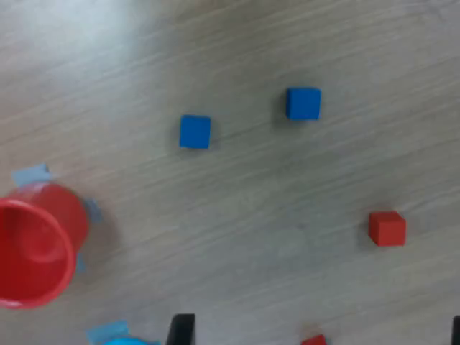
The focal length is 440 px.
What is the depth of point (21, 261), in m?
0.413
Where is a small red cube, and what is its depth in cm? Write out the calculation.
Pixel: (387, 226)
Endpoints: (369, 228), (405, 228)
Apparent size = 405 - 369 = 36 px
Physical size: about 3.3 cm
Distance from the camera = focal length * physical size / apparent size = 440 * 3.3 / 36 = 40.3 cm
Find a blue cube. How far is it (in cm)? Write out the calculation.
Pixel: (195, 127)
Endpoints: (195, 116), (195, 148)
Apparent size = 148 - 116 = 32 px
Physical size: about 2.8 cm
Distance from the camera = focal length * physical size / apparent size = 440 * 2.8 / 32 = 38.5 cm
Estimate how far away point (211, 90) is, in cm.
39.5
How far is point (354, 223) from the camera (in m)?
0.437
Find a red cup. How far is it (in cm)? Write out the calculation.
Pixel: (29, 233)
Endpoints: (44, 182), (44, 304)
Apparent size = 304 - 182 = 122 px
Physical size: about 10.5 cm
Distance from the camera = focal length * physical size / apparent size = 440 * 10.5 / 122 = 37.9 cm
